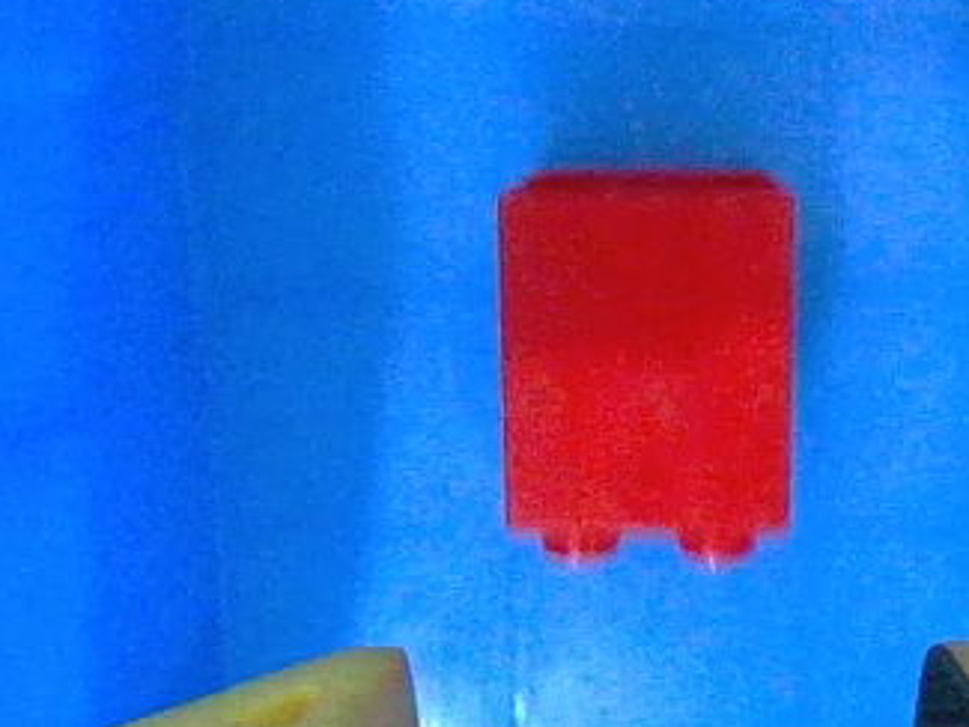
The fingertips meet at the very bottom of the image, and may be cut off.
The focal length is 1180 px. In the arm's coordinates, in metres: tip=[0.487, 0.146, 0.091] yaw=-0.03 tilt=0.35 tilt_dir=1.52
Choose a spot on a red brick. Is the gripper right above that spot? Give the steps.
Red brick: at (645, 362)
Where the gripper would land: (664, 538)
Gap right in the picture ≈ -0.002 m
Gap up in the picture ≈ 0.021 m
Picture right, in the arm's axes = (cos(yaw), sin(yaw)) = (cos(-0.03), sin(-0.03)) = (1.000, -0.030)
Picture up, in the arm's axes = (-sin(yaw), cos(yaw)) = (0.030, 1.000)
Move = gap right * picture right + gap up * picture up = -0.002 * (1.000, -0.030) + 0.021 * (0.030, 1.000) = (-0.001, 0.021) m
New position = tip + move = (0.487, 0.146) + (-0.001, 0.021) = (0.486, 0.167) m
Length of the move = sqrt((-0.001)^2 + 0.021^2) = 0.021 m
Lined up (within 0.02 m)? 0.021 >= 0.02, so no
